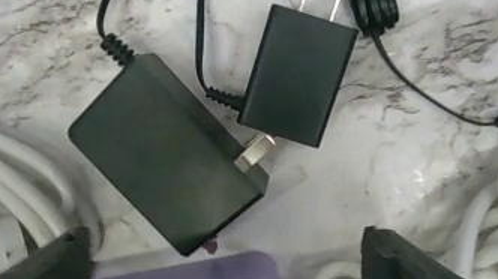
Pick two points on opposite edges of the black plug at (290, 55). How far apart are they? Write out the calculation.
True size ≈ 3.4 cm
Edges: (260, 45), (344, 73)
Size in the image = √((344 − 260)² + (73 − 45)²) = 89 px
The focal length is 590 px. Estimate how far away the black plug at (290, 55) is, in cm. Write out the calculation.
Depth = focal length × true size / size in the image = 590 × 3.4 / 89 = 22.5 cm
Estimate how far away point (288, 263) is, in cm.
27.0
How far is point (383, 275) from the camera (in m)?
0.129
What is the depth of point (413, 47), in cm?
24.6
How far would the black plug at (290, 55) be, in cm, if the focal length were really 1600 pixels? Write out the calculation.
Depth = focal length × true size / size in the image = 1600 × 3.4 / 89 = 61.1 cm
